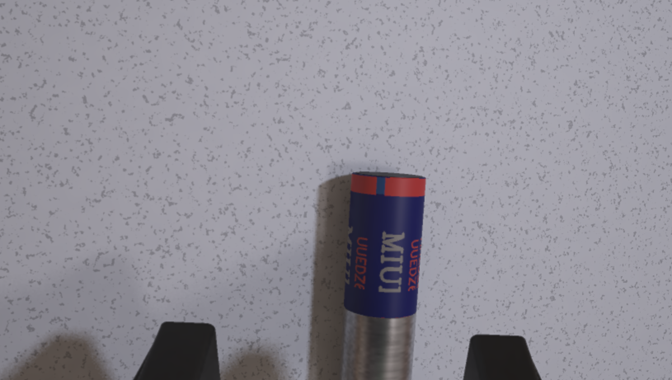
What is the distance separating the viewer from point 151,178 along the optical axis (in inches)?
6.27

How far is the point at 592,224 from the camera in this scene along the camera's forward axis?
20.5 cm

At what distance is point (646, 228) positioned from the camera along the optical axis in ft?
0.695

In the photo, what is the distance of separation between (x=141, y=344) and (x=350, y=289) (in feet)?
0.193

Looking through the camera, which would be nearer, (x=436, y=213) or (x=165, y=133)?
(x=165, y=133)

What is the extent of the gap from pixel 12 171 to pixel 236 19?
69mm

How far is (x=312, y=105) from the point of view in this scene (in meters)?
0.171

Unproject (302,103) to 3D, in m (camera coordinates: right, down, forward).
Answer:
(-0.010, -0.025, 0.170)

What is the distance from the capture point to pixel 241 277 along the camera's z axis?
0.556 ft

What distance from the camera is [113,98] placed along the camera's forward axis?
0.155 metres

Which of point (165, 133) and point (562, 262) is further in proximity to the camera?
point (562, 262)

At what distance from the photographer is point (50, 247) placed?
15.4 centimetres

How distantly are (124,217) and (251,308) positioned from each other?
4.3cm

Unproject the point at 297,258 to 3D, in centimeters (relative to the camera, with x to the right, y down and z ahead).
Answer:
(-1.1, 2.0, 17.4)

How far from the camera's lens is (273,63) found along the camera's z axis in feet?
0.545

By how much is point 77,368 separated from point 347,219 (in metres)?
0.084

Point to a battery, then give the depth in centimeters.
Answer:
(382, 279), 16.1 centimeters

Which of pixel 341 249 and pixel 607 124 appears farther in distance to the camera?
pixel 607 124
